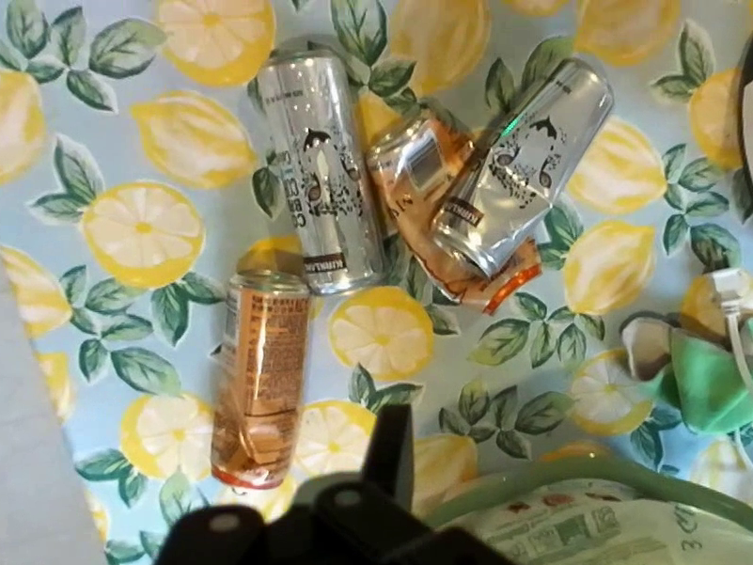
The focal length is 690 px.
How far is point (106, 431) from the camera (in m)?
0.52
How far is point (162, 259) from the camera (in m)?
0.50
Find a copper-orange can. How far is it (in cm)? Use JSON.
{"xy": [264, 346], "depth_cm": 47.1}
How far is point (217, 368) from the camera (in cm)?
52.4
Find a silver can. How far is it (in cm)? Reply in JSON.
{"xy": [305, 97], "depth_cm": 43.7}
